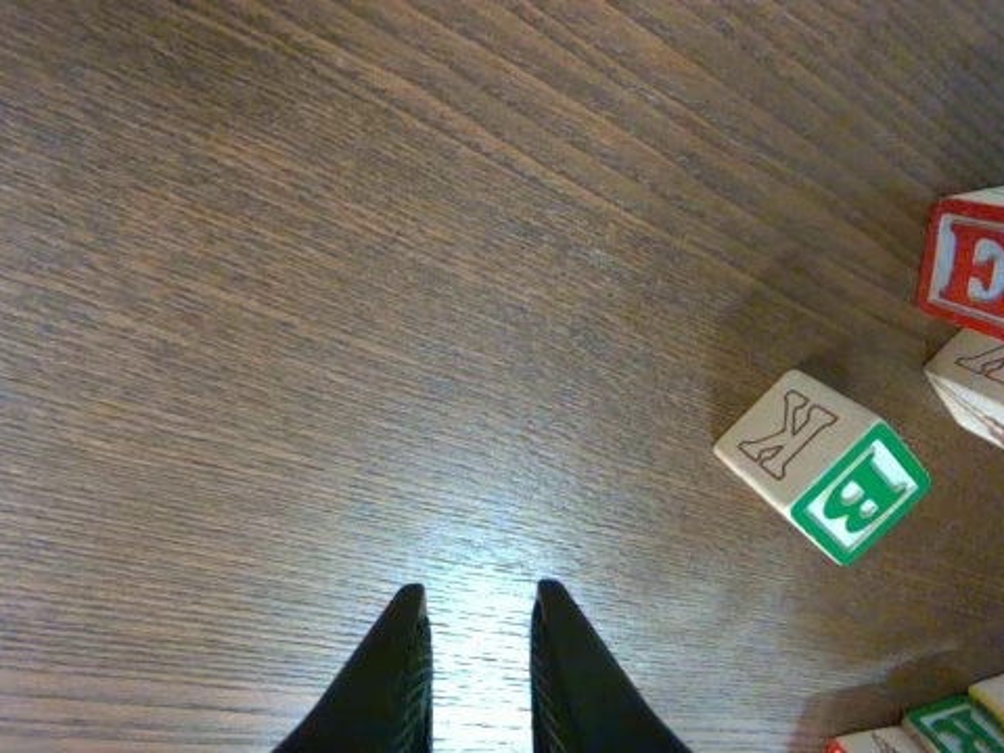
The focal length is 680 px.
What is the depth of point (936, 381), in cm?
18.6
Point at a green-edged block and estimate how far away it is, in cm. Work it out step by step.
Location: (952, 722)
Edge pixels: (908, 723), (996, 723)
Size in pixels = 996 - 908 = 88 px
Actual size ≈ 3.1 cm
Depth = focal length × actual size / size in pixels = 680 × 3.1 / 88 = 24.0 cm
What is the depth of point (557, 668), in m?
0.070
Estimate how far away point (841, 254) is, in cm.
16.5
